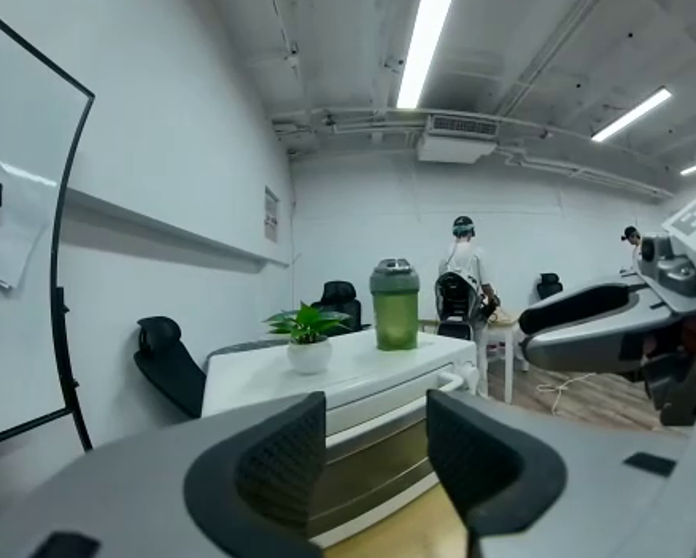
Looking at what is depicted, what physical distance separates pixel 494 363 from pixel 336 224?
2.91 m

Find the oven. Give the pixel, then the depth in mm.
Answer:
(347,387), 271 mm

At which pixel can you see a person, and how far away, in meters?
[461, 269], 1.700 meters

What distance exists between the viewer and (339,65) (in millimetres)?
1937

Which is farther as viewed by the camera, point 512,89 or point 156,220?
point 512,89

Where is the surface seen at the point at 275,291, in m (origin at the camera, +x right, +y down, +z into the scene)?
(-0.880, 0.155, 2.876)

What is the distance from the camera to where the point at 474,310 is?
1.69m

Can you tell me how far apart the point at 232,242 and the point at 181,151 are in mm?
784

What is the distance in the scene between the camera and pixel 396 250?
3.28 m

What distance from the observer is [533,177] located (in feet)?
10.38

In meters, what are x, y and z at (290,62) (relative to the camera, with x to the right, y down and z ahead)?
(-0.533, -1.787, 1.566)

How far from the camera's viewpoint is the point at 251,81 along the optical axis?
1.89m

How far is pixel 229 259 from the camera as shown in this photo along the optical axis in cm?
198.8

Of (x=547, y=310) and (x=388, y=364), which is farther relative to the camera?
(x=388, y=364)

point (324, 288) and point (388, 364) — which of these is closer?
point (388, 364)

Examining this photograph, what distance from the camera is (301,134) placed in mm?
2885

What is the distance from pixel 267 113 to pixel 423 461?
3185 mm

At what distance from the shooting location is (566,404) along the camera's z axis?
1.43 metres

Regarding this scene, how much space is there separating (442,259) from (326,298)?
3.686ft
